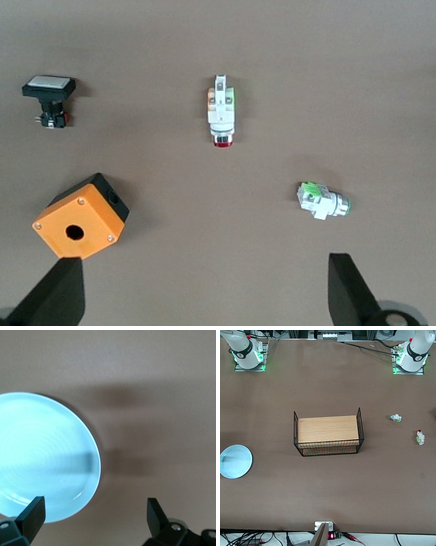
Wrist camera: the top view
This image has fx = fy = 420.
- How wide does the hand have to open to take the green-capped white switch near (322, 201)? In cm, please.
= 4.0
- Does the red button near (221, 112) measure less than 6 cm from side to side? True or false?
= true
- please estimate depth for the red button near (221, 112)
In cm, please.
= 47.5
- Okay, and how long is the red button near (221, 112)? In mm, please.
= 85
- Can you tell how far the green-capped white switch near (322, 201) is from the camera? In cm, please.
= 50.9
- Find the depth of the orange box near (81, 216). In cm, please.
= 48.3
